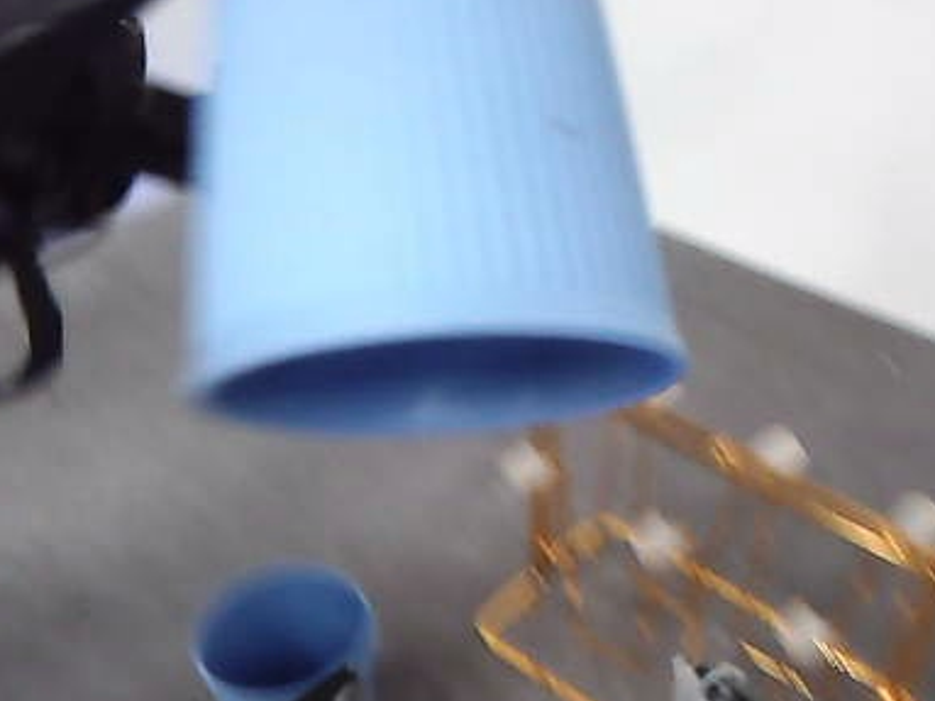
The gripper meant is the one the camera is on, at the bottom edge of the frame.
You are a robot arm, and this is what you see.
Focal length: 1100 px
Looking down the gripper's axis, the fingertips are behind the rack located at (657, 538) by 36 centimeters.
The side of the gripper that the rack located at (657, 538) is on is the right.
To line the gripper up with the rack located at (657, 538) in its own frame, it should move 6 centimeters to the right and 14 centimeters down.
